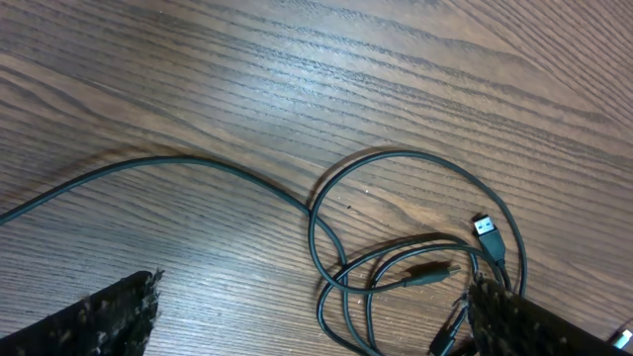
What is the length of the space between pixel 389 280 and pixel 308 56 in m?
0.168

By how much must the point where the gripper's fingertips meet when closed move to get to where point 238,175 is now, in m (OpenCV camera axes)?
(-0.044, -0.036, 0.090)

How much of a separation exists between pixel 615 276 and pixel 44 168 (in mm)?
480

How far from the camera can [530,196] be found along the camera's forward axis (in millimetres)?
257

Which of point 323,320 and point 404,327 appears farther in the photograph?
point 404,327

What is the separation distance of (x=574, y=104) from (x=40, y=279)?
370mm

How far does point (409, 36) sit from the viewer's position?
0.190 m

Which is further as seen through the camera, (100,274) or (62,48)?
(100,274)

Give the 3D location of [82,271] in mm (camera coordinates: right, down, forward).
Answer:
(-132, 52, 179)

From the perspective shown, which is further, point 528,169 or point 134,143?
point 528,169

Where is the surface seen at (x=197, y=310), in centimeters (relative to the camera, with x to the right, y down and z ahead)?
(-7.7, 8.4, 20.5)

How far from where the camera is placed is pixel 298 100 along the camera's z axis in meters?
0.184

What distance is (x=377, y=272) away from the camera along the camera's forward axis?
0.233 meters

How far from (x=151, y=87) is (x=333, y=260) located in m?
0.153

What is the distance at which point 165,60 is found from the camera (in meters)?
0.160

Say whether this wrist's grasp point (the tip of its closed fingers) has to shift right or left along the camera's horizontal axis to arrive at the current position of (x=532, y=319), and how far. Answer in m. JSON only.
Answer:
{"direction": "right", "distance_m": 0.048}

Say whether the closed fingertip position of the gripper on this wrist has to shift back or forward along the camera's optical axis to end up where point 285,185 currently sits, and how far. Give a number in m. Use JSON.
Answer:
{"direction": "forward", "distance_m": 0.101}

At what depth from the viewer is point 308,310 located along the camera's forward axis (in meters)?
0.229

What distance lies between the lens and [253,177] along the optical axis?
188 mm

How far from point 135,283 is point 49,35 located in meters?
0.133

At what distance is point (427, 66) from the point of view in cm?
19.9

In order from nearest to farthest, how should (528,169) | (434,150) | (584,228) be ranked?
(434,150)
(528,169)
(584,228)

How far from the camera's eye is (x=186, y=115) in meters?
0.170

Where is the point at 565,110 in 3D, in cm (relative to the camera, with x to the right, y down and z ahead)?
(18.7, -5.2, 24.0)

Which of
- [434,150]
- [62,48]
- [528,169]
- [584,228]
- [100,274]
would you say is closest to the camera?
[62,48]

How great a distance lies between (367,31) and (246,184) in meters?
0.113

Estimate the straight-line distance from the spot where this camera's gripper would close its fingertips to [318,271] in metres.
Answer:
0.122
